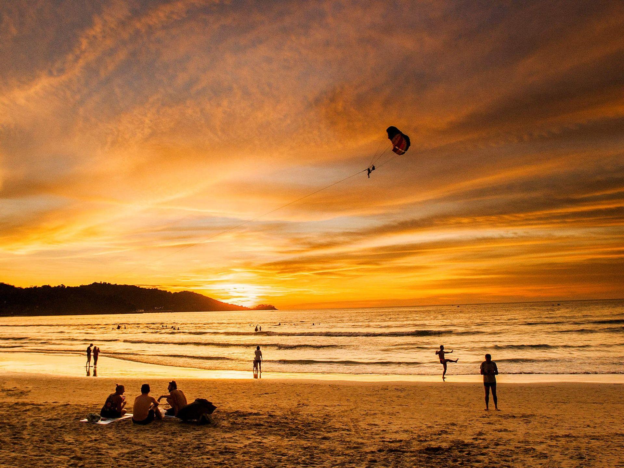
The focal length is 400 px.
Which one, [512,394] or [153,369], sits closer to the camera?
[512,394]

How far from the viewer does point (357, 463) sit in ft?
23.2

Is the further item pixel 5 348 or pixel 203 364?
pixel 5 348

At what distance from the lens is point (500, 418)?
10641 mm

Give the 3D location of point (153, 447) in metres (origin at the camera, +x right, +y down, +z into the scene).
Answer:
(-3.19, 4.29, 7.94)

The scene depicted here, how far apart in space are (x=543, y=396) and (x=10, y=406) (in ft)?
57.1

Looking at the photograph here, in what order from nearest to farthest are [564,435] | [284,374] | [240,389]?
1. [564,435]
2. [240,389]
3. [284,374]

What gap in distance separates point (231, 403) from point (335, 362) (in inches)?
681

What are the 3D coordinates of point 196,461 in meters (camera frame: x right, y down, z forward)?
(-2.08, 4.10, 7.13)

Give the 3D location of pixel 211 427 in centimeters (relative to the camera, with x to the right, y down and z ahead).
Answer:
(-240, 465, 948)

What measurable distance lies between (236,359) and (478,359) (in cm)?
1837

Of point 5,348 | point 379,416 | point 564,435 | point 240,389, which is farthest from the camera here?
point 5,348

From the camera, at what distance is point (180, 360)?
104 ft

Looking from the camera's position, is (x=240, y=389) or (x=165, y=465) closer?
(x=165, y=465)

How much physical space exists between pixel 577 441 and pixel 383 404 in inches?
215

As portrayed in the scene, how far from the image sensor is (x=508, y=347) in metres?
36.1

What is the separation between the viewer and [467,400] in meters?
13.4

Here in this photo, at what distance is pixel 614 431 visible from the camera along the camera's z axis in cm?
937

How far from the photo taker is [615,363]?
24625 millimetres

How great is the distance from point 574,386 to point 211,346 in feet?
128

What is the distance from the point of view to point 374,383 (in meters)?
17.5

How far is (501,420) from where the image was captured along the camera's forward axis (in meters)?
10.4

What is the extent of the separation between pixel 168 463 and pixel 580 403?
41.4 ft
